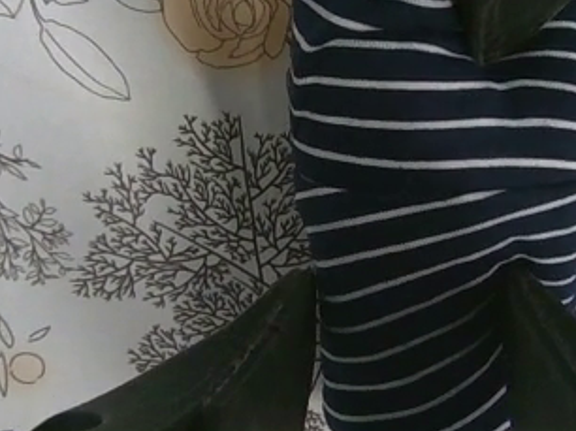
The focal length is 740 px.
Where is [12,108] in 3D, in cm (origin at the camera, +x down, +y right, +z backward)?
(-2.1, -5.3, -15.4)

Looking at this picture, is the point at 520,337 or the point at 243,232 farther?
the point at 243,232

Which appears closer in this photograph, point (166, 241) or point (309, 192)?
point (309, 192)

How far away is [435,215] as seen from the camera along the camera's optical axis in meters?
0.125

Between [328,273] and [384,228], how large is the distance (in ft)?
0.045

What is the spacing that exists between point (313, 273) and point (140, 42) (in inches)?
2.25

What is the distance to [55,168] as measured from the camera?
0.159m

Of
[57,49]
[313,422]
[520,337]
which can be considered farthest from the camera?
[313,422]

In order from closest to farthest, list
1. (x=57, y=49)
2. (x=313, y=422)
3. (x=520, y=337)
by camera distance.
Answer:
1. (x=520, y=337)
2. (x=57, y=49)
3. (x=313, y=422)

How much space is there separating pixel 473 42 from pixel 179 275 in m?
0.085

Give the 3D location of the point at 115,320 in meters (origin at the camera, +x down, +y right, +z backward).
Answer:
(0.023, -0.037, -0.170)

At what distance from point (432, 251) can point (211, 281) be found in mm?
59

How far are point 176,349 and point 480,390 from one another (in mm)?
71

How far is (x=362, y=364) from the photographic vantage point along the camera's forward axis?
138 millimetres

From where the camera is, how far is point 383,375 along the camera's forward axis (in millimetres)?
137

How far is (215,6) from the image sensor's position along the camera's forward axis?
5.92 inches

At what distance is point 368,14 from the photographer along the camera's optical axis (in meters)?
0.118

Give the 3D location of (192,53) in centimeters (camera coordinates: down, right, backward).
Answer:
(-3.3, -1.9, -15.3)

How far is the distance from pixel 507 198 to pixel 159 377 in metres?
0.065

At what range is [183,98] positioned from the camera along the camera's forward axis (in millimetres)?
156

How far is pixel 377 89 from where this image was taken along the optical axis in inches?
4.74

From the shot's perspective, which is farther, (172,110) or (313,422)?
(313,422)

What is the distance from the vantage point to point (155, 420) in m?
0.079
